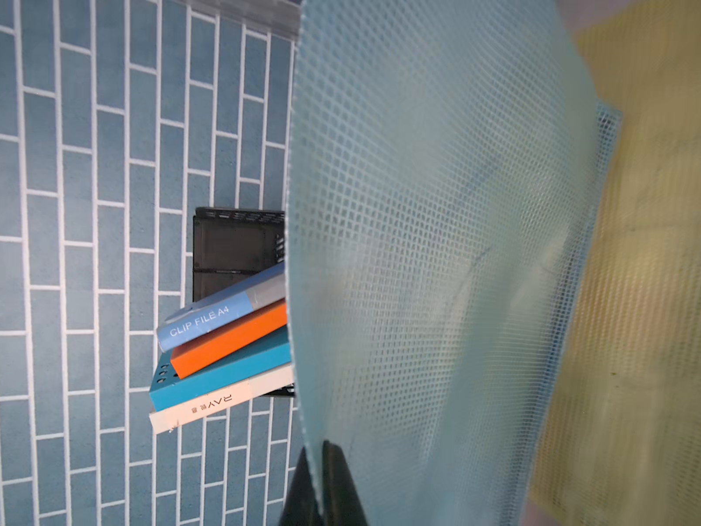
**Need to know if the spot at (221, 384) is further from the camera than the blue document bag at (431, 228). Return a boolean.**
True

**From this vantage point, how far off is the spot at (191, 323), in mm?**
Roughly 246 millimeters.

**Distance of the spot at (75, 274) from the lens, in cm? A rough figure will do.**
Roughly 39 centimeters.

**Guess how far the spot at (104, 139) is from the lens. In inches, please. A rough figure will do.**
Roughly 16 inches.

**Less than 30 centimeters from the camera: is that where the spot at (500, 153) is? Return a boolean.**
True

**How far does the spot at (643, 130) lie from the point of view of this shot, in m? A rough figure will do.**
Roughly 0.21 meters.

